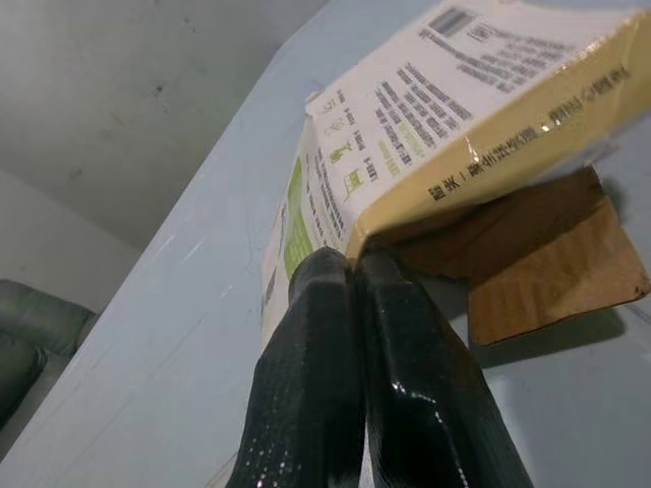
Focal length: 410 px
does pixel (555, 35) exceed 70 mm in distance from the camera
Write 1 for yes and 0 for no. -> 1
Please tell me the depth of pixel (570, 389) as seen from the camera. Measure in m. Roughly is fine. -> 0.09
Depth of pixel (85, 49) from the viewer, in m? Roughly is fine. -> 0.91
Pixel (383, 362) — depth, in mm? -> 62
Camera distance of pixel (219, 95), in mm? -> 906
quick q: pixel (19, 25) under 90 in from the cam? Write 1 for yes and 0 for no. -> 1
